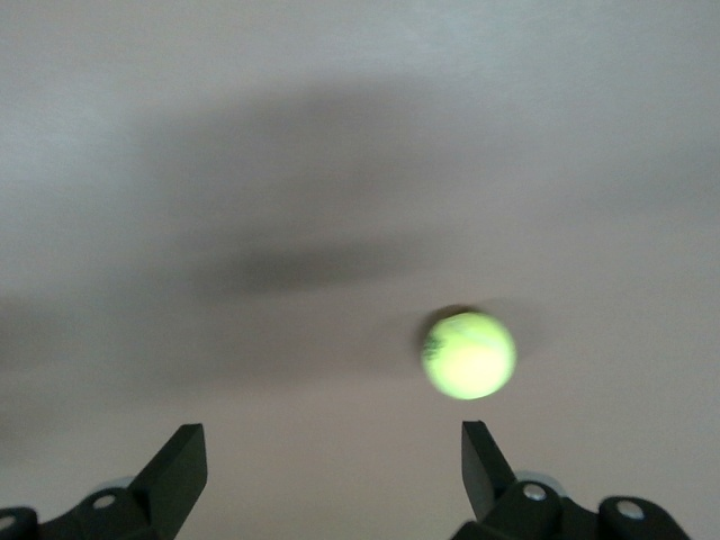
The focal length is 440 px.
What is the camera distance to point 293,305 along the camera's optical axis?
0.384 meters

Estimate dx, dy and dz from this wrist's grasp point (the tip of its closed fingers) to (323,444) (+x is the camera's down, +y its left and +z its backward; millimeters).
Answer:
(119, 30, -285)

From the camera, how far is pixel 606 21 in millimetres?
287

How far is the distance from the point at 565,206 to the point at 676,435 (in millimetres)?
273

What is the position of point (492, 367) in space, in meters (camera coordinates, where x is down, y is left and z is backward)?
(0.073, -0.099, -0.332)

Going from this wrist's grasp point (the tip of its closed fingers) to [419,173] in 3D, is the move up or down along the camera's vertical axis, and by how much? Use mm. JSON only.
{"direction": "up", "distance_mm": 135}

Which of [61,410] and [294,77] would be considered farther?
[61,410]

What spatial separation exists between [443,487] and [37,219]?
466mm

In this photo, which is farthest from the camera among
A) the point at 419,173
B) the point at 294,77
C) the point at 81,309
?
the point at 81,309

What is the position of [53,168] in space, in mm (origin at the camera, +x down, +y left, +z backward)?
(-83, 247, -345)

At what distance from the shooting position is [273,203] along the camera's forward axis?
1.141 feet

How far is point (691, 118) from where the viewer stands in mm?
308

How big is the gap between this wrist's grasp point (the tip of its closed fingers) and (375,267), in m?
0.214

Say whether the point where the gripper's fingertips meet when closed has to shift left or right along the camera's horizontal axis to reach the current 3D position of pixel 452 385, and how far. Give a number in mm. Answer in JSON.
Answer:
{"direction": "right", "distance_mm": 81}

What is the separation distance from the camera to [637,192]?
1.088 feet

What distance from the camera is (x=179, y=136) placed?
33.0 centimetres

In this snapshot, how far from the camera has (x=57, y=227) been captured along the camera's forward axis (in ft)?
1.197

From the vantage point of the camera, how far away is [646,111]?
0.308 m

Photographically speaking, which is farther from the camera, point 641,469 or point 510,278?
point 641,469

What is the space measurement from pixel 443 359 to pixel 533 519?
24.3 cm

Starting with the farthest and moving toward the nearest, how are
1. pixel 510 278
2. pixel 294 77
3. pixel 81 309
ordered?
pixel 81 309 → pixel 510 278 → pixel 294 77

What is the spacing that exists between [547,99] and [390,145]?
11.5 cm

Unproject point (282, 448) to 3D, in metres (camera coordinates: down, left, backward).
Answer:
(0.185, 0.083, -0.454)

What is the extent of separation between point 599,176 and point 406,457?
12.66 inches

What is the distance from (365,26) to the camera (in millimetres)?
295

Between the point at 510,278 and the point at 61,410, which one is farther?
the point at 61,410

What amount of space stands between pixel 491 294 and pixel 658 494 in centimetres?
30.8
